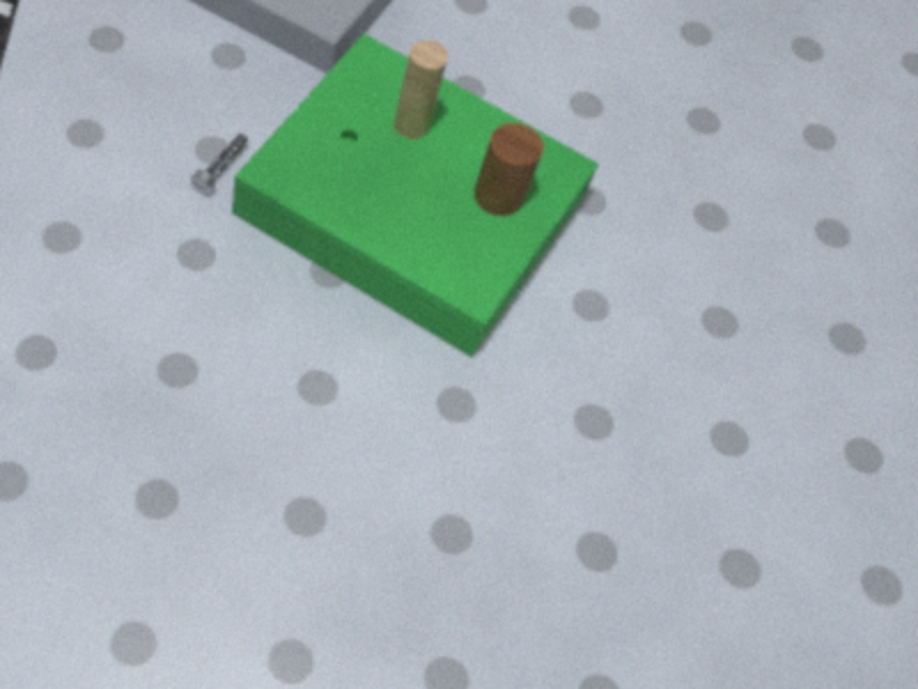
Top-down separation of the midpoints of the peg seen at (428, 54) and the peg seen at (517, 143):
27 millimetres
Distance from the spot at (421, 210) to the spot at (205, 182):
50 millimetres
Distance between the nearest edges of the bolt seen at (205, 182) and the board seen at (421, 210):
6 millimetres
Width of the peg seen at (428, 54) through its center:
8 millimetres
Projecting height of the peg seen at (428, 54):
24 millimetres
